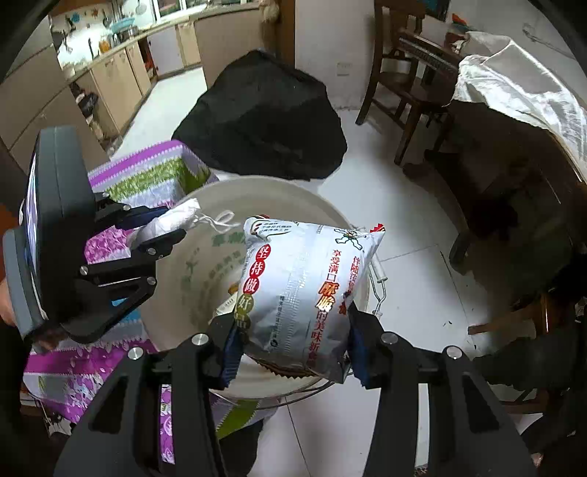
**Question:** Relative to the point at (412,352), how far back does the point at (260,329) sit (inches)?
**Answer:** 1.0

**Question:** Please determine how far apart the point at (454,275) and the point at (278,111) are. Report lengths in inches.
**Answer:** 41.6

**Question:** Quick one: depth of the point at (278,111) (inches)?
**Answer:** 34.7

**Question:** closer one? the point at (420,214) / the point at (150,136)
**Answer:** point at (420,214)

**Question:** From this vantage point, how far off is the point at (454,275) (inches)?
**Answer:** 31.1

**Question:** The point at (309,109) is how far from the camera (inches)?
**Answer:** 36.7

